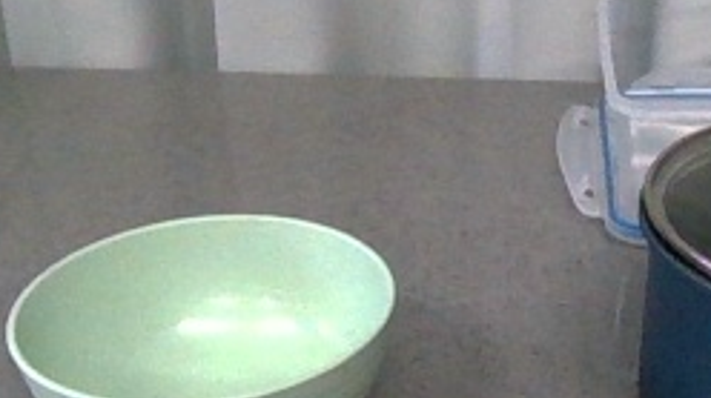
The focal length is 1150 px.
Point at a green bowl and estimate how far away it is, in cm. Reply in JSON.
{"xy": [196, 350], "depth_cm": 46.0}
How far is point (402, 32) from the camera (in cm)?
78.8
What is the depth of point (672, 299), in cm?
38.8
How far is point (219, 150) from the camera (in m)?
0.674
